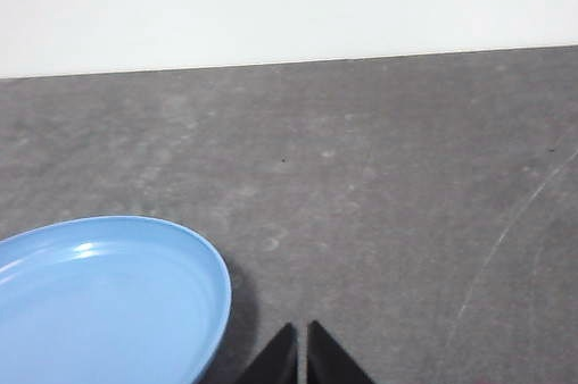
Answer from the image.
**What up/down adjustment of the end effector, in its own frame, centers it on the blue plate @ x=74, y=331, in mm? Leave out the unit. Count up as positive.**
-98

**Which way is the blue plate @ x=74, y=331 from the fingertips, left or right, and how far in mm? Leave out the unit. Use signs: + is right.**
-131

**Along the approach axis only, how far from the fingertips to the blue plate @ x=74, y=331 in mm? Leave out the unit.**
150

